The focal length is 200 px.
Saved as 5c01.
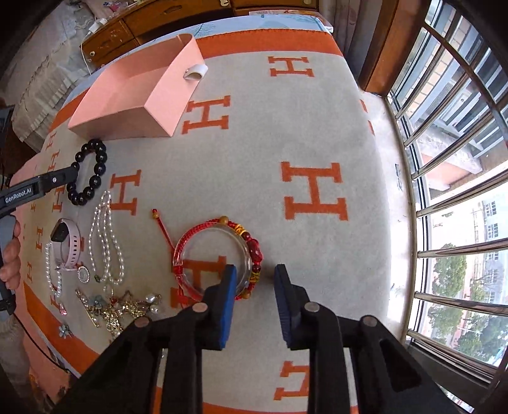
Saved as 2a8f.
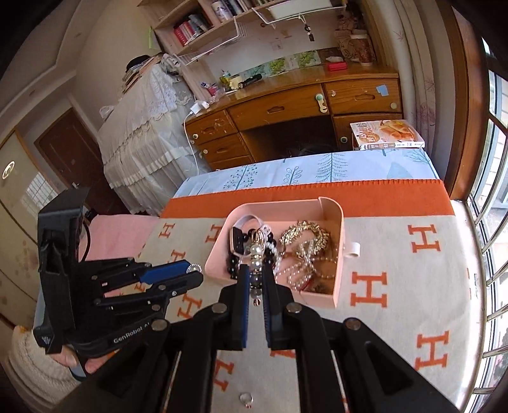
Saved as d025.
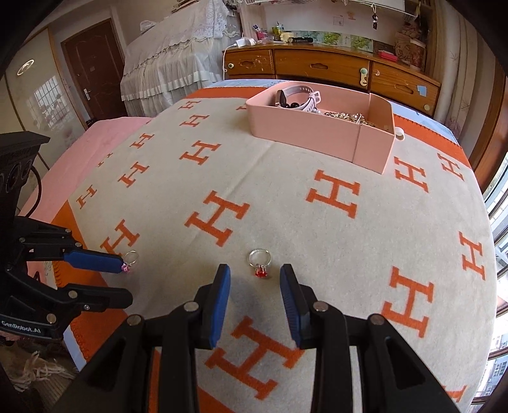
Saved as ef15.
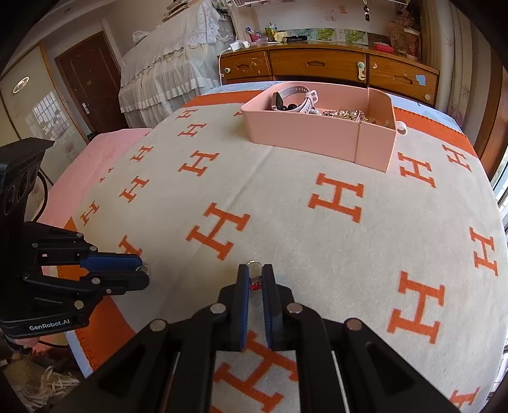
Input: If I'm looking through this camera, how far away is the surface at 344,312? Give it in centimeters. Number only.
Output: 10.0
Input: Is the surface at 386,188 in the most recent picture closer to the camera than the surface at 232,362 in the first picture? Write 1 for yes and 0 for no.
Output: 0
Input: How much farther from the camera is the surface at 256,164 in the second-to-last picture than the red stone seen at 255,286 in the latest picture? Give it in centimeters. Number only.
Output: 7.8
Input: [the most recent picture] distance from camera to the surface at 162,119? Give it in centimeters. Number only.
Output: 145.0
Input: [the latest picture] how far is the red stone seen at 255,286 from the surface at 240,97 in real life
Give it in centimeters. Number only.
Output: 39.3
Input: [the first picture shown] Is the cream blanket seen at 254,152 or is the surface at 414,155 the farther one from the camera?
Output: surface at 414,155
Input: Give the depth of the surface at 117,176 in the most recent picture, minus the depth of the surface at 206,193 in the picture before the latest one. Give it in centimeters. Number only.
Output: 10.8
